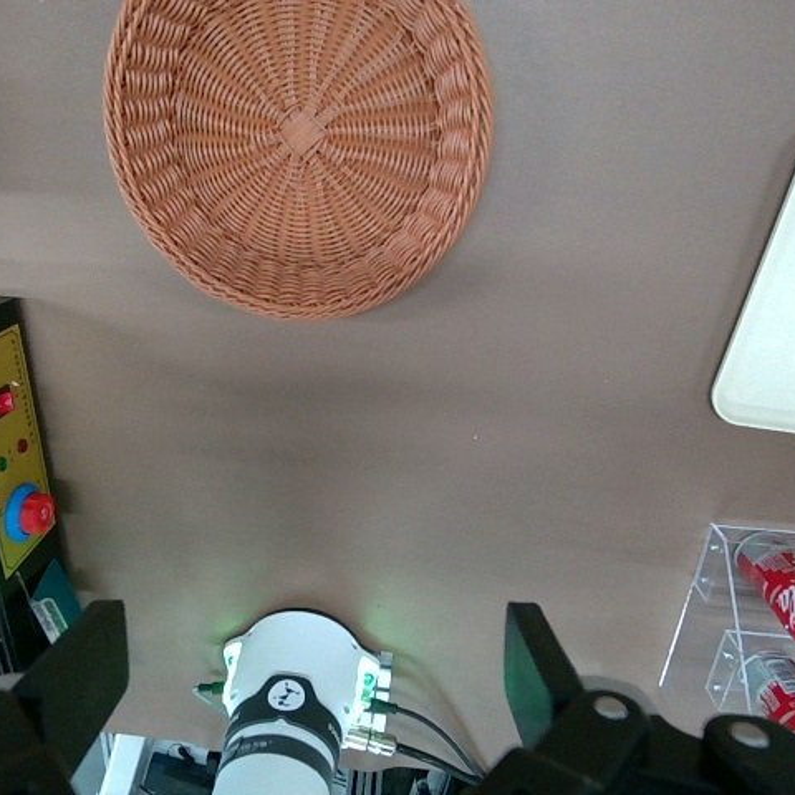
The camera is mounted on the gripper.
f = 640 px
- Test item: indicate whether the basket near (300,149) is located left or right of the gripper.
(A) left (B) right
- (A)
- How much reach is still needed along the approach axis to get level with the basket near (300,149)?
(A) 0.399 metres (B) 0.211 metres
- (A)
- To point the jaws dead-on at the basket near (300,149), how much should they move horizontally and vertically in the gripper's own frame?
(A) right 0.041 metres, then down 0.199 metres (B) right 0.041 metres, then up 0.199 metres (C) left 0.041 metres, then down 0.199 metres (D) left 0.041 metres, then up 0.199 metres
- (D)
